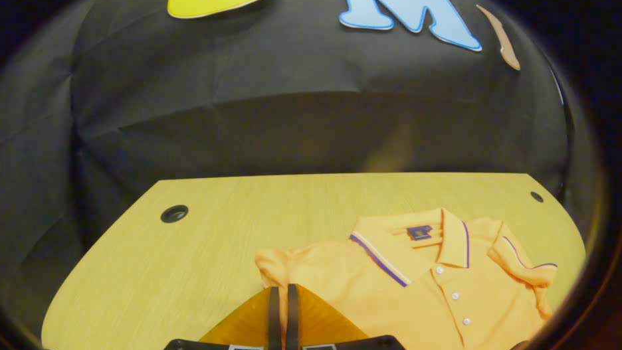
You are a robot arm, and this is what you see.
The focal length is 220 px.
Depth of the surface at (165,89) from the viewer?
0.381 meters
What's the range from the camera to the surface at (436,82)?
0.377 meters
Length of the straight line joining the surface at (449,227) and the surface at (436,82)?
0.355 meters
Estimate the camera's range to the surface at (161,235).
0.257 meters
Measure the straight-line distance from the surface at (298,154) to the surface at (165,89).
0.370 meters
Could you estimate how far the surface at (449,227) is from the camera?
0.248 meters
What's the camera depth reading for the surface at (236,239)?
0.259 meters
